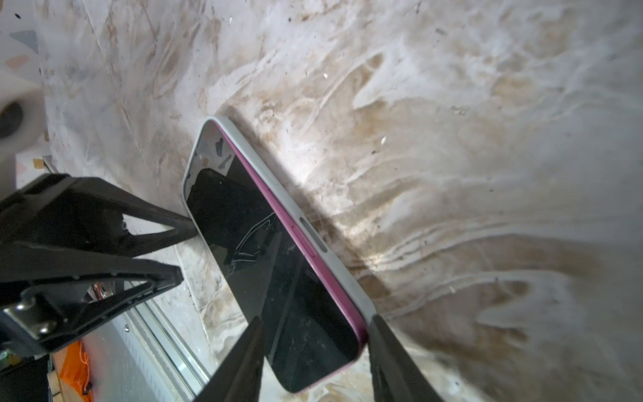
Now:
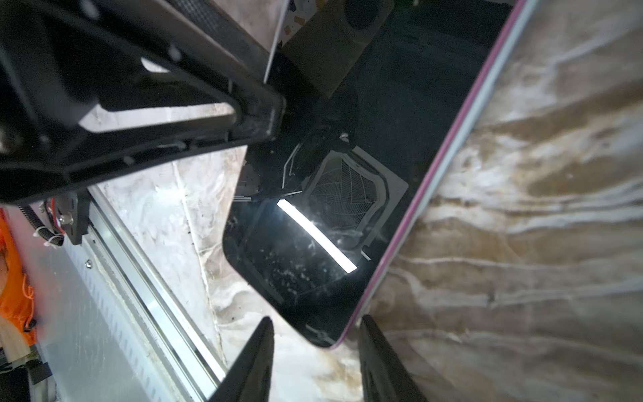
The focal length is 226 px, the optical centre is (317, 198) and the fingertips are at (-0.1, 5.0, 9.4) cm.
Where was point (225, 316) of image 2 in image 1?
[221, 358]
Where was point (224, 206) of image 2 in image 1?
[209, 274]
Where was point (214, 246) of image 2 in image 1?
[207, 304]
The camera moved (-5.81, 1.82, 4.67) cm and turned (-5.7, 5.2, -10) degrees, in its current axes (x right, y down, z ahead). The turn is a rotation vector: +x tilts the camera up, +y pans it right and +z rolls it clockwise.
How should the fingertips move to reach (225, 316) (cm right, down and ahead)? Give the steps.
In image 1: (221, 358)
Lens distortion: small
Corrected for the turn = (221, 358) rotated by (5.7, -5.2, 10) degrees = (178, 313)
Parallax in x = 178 - 225 = -47 px
Pixels from centre = 178 - 317 = -139 px
Depth = (focal length * move right - pixels from centre * move ahead) / parallax = (226 * (-5.81) - (-139) * 4.67) / (-47) = (-1313.06 - (-649.13)) / (-47) = -663.93 / (-47) = 14.1 cm
Right of the camera: about -5.7 cm
Down from the camera: about 6.9 cm
From the fingertips = (right, down, depth) - fingertips = (-5.7, 6.9, 14.1) - (-0.1, 5.0, 9.4) = (-5.6, 1.9, 4.7) cm
If I closed now, would that point be between the fingertips? no
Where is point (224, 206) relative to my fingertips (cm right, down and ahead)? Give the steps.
In image 1: (209, 274)
Lens distortion: small
Corrected for the turn = (209, 274) rotated by (5.7, -5.2, 10) degrees = (176, 231)
Parallax in x = 176 - 224 = -48 px
Pixels from centre = 176 - 317 = -141 px
Depth = (focal length * move right - pixels from centre * move ahead) / parallax = (226 * (-5.81) - (-141) * 4.67) / (-48) = (-1313.06 - (-658.47)) / (-48) = -654.59 / (-48) = 13.6 cm
Right of the camera = (x - centre x) * depth / focal length = (224 - 317) * 13.6 / 226 = -5.6 cm
Down from the camera = (y - centre y) * depth / focal length = (206 - 198) * 13.6 / 226 = 0.5 cm
From the fingertips = (right, down, depth) - fingertips = (-5.6, 0.5, 13.6) - (-0.1, 5.0, 9.4) = (-5.5, -4.5, 4.2) cm
If I closed now, would that point be between the fingertips? no
